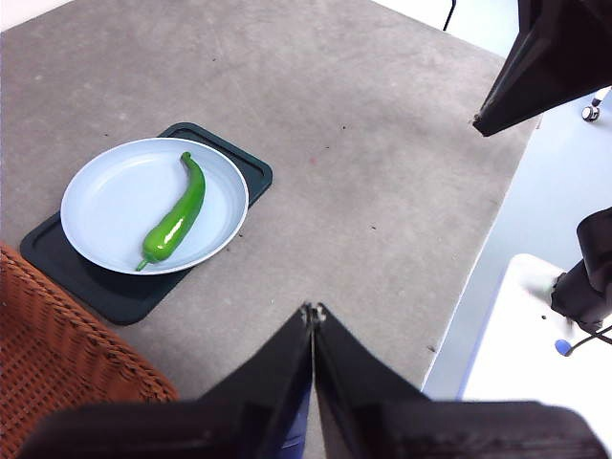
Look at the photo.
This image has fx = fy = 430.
Please identify which of the table at <382, 182> and pixel <433, 332> is nearest the camera. Tell me briefly.
Answer: Pixel <433, 332> is closer to the camera.
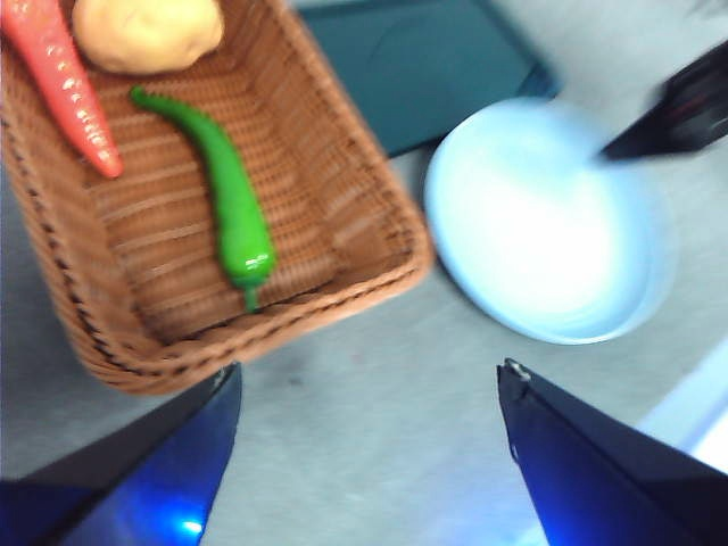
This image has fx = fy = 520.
Please identify which of pixel <98, 296> and pixel <206, 280> is nearest the camera. Tell me briefly.
Answer: Pixel <98, 296> is closer to the camera.
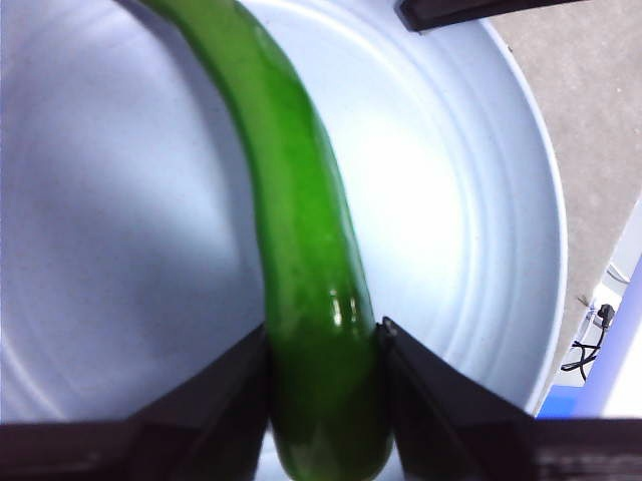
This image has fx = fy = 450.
Please identify which of the pepper at <302, 261> and the plate at <482, 252> is nearest the camera. Tell me briefly.
Answer: The pepper is closer to the camera.
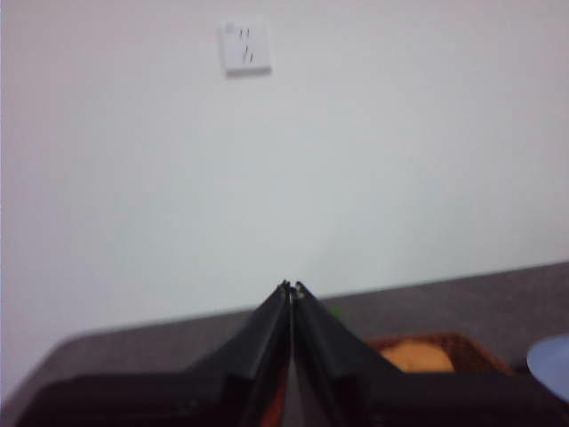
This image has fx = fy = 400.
Please identify which of pixel <193, 156> and the basket at <444, 349> is nearest the camera. Tell me briefly.
Answer: The basket at <444, 349> is closer to the camera.
